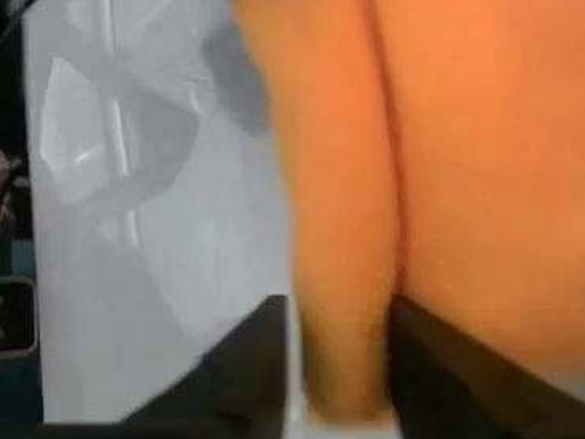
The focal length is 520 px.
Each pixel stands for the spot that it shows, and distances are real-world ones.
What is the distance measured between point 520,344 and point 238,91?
13.1 centimetres

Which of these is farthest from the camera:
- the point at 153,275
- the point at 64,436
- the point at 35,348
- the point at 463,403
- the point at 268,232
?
the point at 35,348

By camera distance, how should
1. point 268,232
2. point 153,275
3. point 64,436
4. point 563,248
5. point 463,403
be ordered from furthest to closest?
point 153,275 → point 268,232 → point 563,248 → point 463,403 → point 64,436

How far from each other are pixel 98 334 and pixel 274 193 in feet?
0.45

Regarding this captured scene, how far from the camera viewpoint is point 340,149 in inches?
4.50

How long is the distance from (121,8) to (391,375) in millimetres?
243

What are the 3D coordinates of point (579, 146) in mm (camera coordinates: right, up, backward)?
(57, 15, -102)

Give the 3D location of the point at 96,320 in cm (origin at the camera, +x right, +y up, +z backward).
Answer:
(-9.7, -5.0, -25.4)

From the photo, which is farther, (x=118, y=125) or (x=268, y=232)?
(x=118, y=125)

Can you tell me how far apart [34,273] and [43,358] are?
51 mm

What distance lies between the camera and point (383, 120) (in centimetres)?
11.8

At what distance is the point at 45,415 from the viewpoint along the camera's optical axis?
0.29 meters

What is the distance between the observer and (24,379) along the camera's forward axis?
11.66 inches

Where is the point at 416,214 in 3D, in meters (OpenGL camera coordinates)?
(0.028, 0.001, -0.115)

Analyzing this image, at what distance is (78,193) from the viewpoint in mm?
283

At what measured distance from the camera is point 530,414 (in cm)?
6.0

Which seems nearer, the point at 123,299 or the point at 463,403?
the point at 463,403

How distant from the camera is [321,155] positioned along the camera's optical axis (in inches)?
4.50

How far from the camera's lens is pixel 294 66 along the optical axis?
0.12m

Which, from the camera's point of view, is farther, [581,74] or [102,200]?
[102,200]

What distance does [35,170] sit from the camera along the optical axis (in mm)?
329

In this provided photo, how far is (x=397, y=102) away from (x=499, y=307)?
5.0cm

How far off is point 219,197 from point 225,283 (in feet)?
0.11
